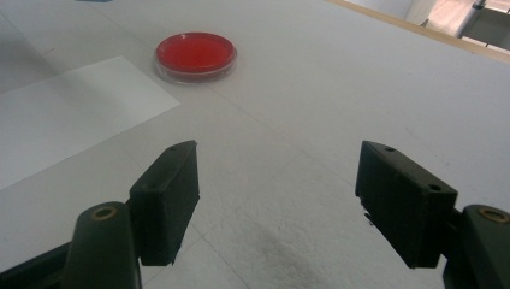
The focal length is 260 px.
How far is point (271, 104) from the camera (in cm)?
22.7
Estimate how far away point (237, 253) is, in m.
0.137
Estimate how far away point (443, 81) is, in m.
0.277
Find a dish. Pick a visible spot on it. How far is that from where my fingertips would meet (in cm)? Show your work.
Where the fingertips would meet: pixel (275, 164), depth: about 11.2 cm
Dish: pixel (195, 57), depth: about 24.9 cm
Ahead = object depth - fingertip depth = 24.9 - 11.2 = 13.7 cm
Right of the fingertips: about -6.5 cm
Down from the fingertips: about -9.2 cm
Distance = sqrt(ahead^2 + right^2 + down^2) = sqrt(13.7^2 + (-6.5)^2 + (-9.2)^2) = 17.7 cm
